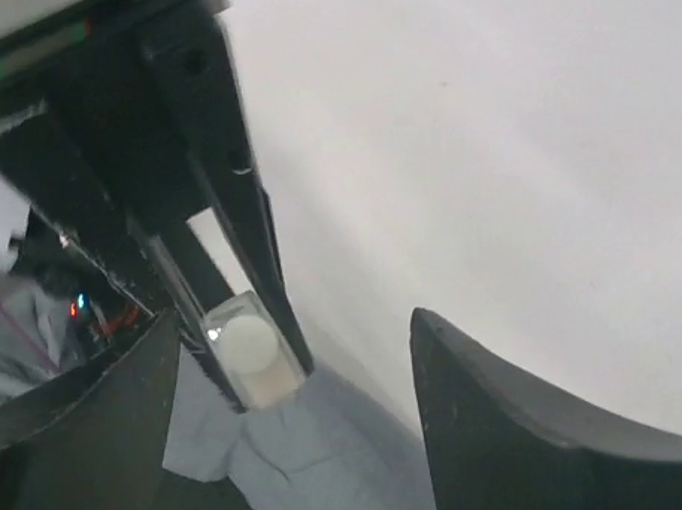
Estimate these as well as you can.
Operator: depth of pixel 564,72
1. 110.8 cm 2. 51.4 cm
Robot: 2.
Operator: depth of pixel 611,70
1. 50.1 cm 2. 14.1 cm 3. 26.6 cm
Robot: 1.
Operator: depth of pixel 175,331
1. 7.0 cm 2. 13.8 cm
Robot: 2.
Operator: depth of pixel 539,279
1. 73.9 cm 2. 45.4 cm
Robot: 2.
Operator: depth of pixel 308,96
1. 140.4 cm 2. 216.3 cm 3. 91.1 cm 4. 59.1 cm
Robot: 4.
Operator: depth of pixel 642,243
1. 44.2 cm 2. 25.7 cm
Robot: 1.
